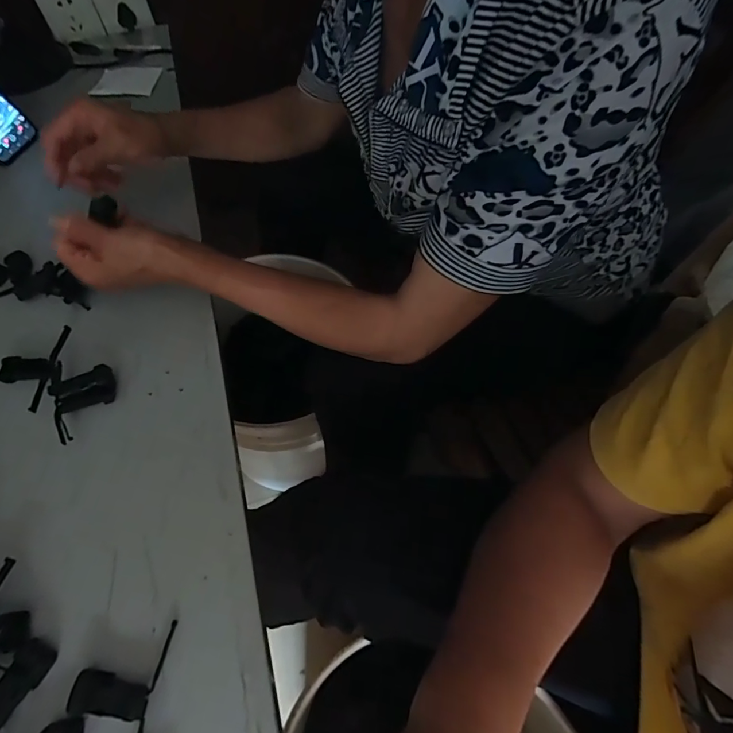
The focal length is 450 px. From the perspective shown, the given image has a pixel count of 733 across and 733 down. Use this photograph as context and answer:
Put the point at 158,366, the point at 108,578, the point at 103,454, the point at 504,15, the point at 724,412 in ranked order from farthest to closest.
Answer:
the point at 158,366 → the point at 103,454 → the point at 108,578 → the point at 504,15 → the point at 724,412

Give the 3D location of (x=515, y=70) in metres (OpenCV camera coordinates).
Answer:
(0.087, -0.176, 0.264)

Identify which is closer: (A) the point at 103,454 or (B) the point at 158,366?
(A) the point at 103,454

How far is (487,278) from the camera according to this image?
35.0 cm

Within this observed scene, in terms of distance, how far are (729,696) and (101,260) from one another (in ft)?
1.573

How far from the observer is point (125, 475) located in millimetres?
342

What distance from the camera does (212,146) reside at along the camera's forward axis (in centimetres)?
49.0

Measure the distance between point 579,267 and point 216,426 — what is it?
42.3 cm

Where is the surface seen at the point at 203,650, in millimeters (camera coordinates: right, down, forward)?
(-105, 176, 293)

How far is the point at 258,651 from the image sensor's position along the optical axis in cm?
29.4

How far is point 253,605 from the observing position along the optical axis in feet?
1.005

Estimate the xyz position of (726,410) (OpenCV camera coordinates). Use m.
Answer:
(0.168, 0.019, 0.238)

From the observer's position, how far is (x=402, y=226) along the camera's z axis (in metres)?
0.420

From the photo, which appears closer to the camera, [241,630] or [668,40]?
[668,40]

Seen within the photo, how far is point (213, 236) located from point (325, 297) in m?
0.713

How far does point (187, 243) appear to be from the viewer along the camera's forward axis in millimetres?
373

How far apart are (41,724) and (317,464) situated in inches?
19.79

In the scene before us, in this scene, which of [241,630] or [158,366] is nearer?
[241,630]

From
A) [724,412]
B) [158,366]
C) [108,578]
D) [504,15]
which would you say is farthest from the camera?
[158,366]

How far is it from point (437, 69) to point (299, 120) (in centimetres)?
26.3

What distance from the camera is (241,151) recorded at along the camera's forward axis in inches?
20.66

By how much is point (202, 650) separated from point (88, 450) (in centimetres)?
17.1

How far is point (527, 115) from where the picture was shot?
0.267 m
